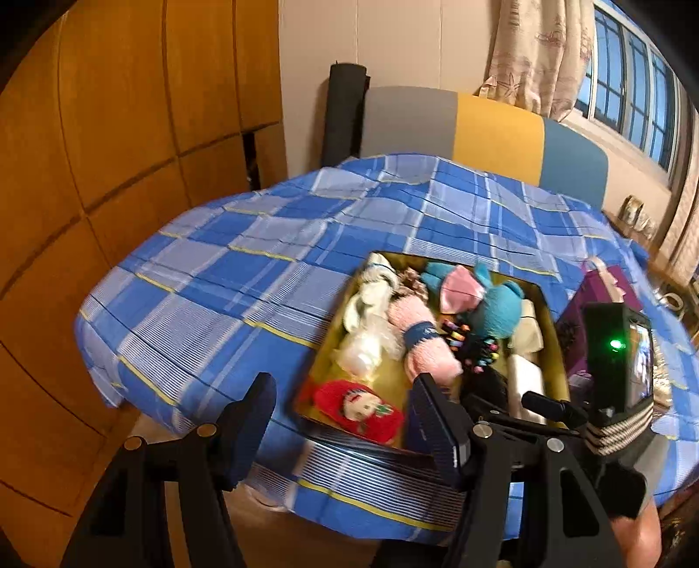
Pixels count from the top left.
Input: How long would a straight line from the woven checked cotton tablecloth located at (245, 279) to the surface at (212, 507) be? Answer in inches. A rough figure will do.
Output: I'd say 16 in.
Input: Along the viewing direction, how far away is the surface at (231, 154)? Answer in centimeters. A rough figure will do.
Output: I'd estimate 92 cm.
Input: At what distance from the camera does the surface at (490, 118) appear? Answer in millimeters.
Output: Roughly 732 mm.
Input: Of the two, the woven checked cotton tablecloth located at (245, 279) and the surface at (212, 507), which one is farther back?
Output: The woven checked cotton tablecloth located at (245, 279) is farther.
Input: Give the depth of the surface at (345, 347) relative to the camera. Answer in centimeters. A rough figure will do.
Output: Estimated at 28 cm.
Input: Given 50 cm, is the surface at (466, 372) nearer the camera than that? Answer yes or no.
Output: Yes
